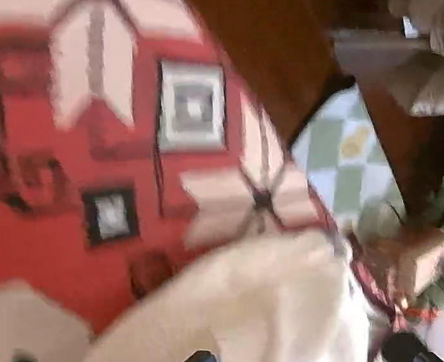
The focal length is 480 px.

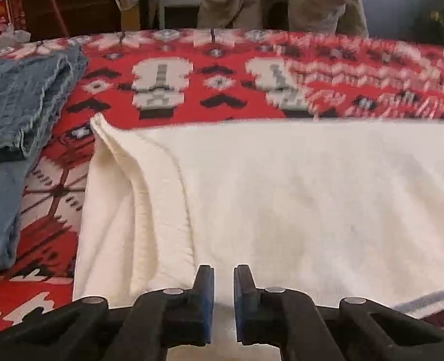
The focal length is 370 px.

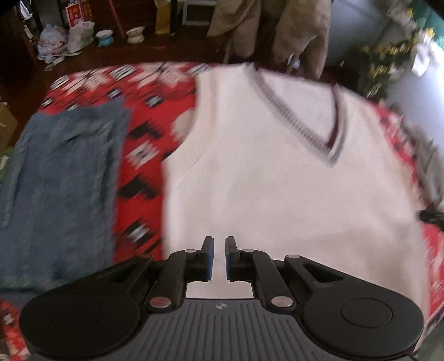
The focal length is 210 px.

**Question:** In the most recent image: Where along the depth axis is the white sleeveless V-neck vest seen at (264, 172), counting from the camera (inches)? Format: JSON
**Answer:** {"answer_in": 8.8}

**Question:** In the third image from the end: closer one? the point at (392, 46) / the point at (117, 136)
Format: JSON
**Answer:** {"answer": "point at (117, 136)"}

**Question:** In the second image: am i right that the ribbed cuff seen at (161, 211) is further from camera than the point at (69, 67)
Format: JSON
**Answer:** {"answer": false}

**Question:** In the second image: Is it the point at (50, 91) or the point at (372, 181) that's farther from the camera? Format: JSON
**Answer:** {"answer": "point at (50, 91)"}

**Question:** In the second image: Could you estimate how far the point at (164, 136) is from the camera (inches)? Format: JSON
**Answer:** {"answer_in": 10.4}

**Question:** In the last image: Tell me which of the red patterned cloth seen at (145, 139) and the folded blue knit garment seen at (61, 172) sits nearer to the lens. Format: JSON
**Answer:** {"answer": "folded blue knit garment"}

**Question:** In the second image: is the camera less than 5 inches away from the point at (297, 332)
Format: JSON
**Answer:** {"answer": true}

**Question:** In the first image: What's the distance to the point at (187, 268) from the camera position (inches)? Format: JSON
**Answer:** {"answer_in": 7.7}

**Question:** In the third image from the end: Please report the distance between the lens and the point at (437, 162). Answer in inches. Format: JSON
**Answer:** {"answer_in": 61.2}

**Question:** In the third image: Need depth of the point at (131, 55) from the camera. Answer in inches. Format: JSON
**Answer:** {"answer_in": 39.8}

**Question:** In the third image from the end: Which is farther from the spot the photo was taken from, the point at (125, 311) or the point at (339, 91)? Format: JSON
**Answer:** {"answer": "point at (339, 91)"}

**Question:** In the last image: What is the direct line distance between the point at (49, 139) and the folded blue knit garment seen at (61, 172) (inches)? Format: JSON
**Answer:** {"answer_in": 2.2}

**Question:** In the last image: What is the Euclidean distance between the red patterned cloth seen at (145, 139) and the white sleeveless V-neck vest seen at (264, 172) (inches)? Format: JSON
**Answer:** {"answer_in": 5.6}

